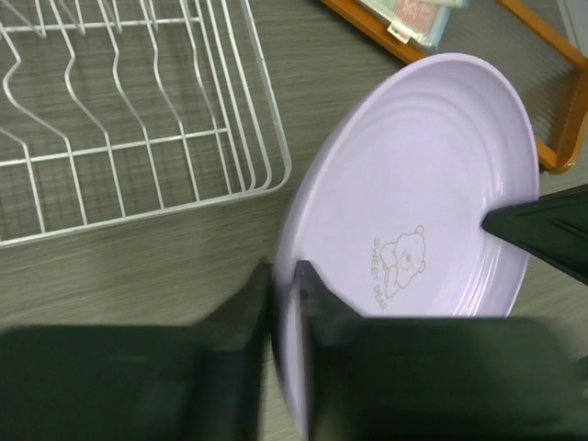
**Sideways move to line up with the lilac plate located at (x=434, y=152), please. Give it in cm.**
right by 7.8

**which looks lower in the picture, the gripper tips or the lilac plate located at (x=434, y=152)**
the gripper tips

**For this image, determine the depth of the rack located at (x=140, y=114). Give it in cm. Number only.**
33.0

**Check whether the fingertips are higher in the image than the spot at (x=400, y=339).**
yes

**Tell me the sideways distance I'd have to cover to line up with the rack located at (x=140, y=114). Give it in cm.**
left by 13.7

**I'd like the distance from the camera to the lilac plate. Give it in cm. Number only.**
19.1

